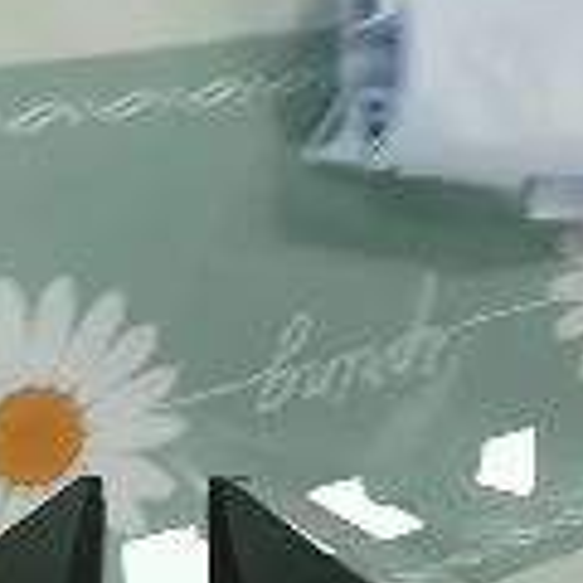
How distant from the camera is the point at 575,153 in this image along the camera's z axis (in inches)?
20.28

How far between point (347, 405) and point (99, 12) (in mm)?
184

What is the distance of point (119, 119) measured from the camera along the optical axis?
1.291ft

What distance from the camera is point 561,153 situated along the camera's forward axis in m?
0.511

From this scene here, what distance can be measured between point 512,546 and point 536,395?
7.0 centimetres

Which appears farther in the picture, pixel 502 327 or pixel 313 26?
pixel 502 327

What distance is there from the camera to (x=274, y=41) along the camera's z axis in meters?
0.425

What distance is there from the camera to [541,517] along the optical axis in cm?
54.8

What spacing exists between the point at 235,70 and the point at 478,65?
0.375ft

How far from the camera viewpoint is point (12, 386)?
1.262 feet

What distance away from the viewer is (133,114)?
1.300 feet

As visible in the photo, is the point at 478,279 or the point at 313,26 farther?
the point at 478,279

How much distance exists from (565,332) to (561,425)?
4.3 centimetres

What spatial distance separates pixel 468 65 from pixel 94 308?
18.5 centimetres

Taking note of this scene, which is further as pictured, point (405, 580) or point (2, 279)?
point (405, 580)

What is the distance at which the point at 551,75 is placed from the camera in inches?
19.92

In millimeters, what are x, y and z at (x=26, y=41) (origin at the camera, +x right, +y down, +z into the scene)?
(-85, -80, 371)

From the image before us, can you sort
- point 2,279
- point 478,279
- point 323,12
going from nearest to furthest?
point 2,279
point 323,12
point 478,279

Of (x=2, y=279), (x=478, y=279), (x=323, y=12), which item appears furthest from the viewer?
(x=478, y=279)

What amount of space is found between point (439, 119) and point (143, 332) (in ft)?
0.497

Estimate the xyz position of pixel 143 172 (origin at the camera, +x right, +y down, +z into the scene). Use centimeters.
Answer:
(-5.1, -4.1, 40.2)

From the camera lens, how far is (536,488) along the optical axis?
0.543m

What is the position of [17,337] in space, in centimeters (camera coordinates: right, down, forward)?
(-9.1, 1.5, 38.3)
